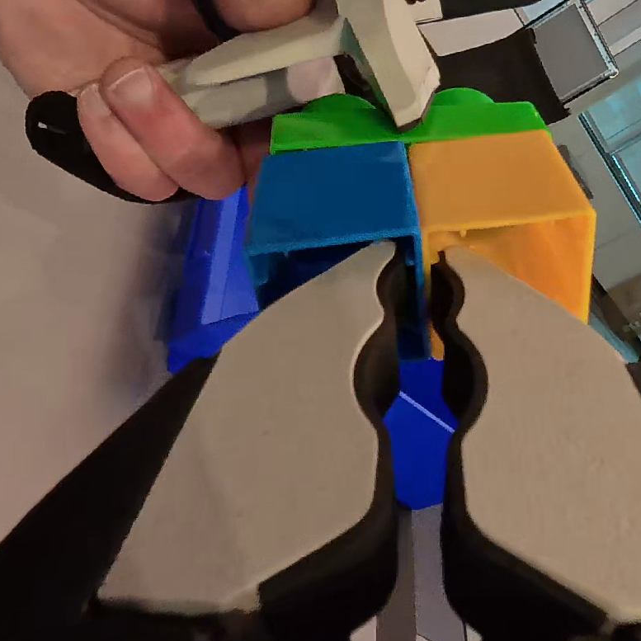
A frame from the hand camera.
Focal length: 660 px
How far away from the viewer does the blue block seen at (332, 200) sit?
around 12.4 cm
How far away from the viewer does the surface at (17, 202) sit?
around 39.7 cm
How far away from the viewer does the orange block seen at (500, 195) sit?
around 12.3 cm
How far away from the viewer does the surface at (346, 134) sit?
around 14.6 cm
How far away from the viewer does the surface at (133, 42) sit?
around 23.6 cm
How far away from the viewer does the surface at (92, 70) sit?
around 23.8 cm
